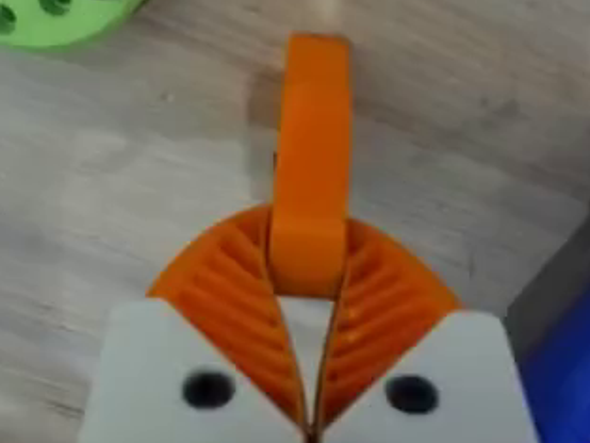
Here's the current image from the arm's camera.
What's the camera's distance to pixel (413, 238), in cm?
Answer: 27.7 cm
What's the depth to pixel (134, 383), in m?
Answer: 0.140 m
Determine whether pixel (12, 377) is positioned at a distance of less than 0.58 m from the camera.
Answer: Yes
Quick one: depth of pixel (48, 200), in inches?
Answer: 10.8 in
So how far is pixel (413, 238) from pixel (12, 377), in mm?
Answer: 204 mm
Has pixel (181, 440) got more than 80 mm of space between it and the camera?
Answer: Yes
